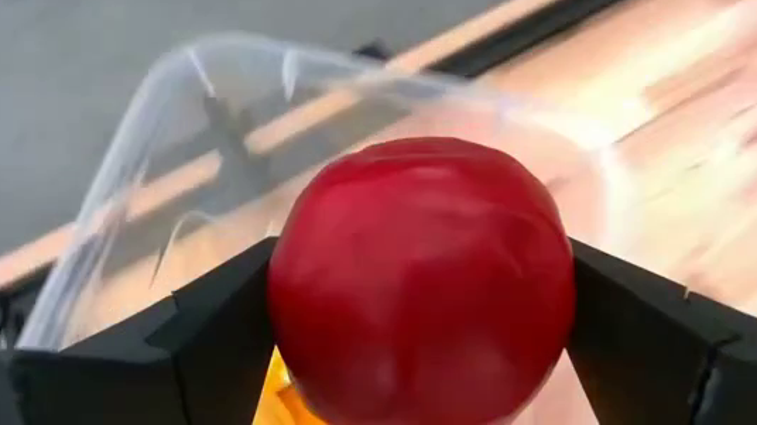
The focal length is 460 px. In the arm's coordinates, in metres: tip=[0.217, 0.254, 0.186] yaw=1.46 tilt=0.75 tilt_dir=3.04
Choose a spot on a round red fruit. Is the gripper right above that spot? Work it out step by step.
Round red fruit: pixel (420, 276)
Where the gripper would land: (419, 255)
Offset right in the image ~ -0.003 m
Offset up in the image ~ -0.011 m
Image right, in the arm's axes = (cos(yaw), sin(yaw)) = (cos(1.46), sin(1.46)) = (0.111, 0.994)
Image up, in the arm's axes = (-sin(yaw), cos(yaw)) = (-0.994, 0.111)
Move = offset right * image right + offset up * image up = -0.003 * (0.111, 0.994) + (-0.011) * (-0.994, 0.111) = (0.011, -0.004) m
Target = tip + move = (0.217, 0.254) + (0.011, -0.004) = (0.228, 0.250) m
Distance to move = sqrt(0.011**2 + (-0.004)**2) = 0.012 m
Lined up (within 0.02 m)? 0.012 < 0.02, so yes
